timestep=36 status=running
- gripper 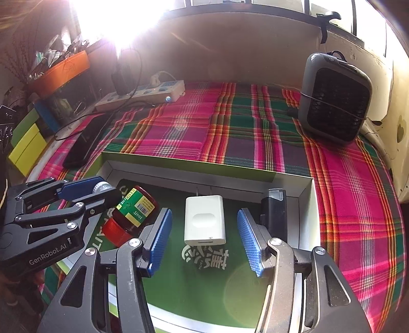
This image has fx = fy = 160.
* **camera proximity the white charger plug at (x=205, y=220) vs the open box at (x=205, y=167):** The white charger plug
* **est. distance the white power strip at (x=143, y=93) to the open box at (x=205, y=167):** 27.4 cm
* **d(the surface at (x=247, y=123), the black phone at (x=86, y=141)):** 30.4 cm
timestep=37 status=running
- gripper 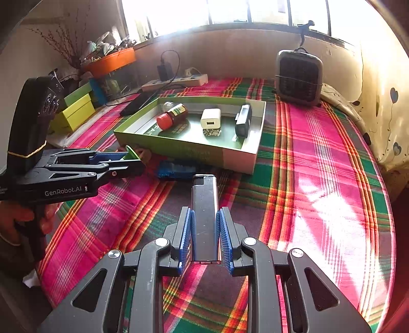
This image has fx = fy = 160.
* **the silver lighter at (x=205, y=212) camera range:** 12.0 cm
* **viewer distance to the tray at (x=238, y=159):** 17.6 cm
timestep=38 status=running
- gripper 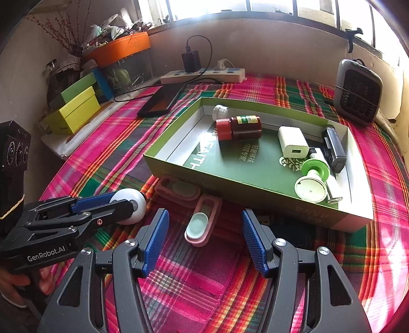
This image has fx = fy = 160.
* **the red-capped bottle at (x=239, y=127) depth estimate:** 18.1 cm
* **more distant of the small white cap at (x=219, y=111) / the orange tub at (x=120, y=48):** The orange tub
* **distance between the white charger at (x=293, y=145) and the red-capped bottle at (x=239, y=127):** 6.8 cm
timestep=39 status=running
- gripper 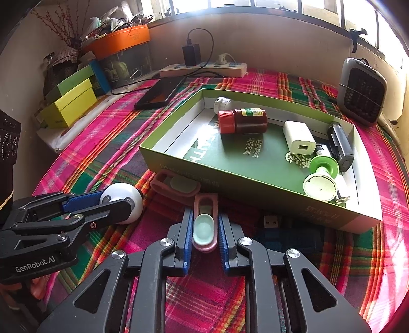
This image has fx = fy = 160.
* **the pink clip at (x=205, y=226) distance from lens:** 10.5 cm
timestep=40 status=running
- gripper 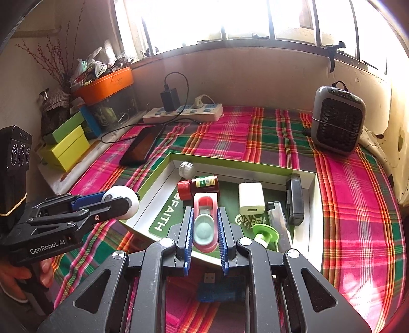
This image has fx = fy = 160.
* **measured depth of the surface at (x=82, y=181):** 32.3 cm
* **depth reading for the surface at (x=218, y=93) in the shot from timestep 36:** 31.1 cm
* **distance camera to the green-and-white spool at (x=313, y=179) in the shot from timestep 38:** 11.3 cm
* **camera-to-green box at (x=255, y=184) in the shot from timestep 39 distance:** 10.5 cm
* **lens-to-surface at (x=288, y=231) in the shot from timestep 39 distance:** 9.9 cm
